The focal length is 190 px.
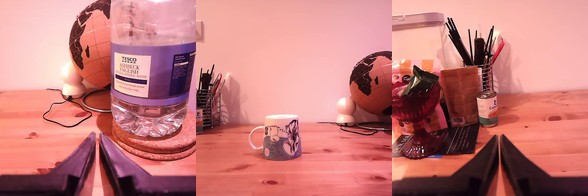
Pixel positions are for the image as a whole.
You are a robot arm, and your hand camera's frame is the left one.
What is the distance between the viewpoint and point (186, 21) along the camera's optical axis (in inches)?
11.03

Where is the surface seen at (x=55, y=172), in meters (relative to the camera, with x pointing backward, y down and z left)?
(-0.079, 0.032, 0.018)

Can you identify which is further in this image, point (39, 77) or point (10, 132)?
point (39, 77)

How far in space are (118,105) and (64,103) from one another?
0.280 metres

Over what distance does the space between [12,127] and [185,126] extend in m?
0.418

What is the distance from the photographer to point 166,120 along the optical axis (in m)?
0.346

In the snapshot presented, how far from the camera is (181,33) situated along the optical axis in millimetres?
284

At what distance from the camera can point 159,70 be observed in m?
0.301

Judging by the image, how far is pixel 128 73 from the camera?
32.3 cm

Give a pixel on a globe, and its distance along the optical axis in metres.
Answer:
(90, 43), 0.447 metres

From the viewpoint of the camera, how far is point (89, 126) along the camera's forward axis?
1.568 ft

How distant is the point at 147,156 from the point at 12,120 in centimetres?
37.0

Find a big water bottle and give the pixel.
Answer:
[150, 65]

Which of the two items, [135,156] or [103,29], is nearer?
[135,156]

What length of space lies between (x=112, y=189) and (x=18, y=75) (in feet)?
2.380

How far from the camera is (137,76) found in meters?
0.314

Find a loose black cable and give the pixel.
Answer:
[64, 117]

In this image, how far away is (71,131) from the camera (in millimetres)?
458

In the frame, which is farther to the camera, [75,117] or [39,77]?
[39,77]

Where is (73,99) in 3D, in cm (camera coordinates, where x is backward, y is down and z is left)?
(-64.2, 0.4, 8.4)
